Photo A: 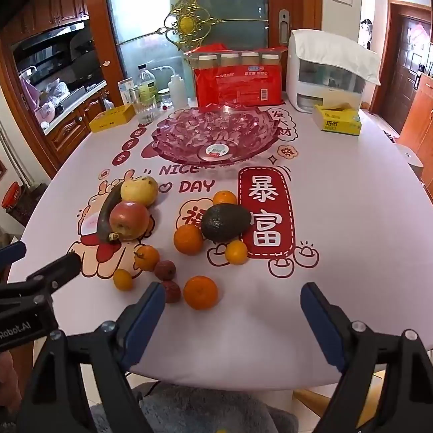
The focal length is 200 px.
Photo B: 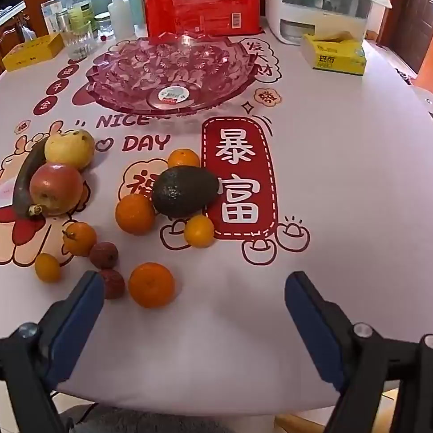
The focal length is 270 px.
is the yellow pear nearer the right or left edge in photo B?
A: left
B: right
A: left
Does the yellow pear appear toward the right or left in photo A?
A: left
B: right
A: left
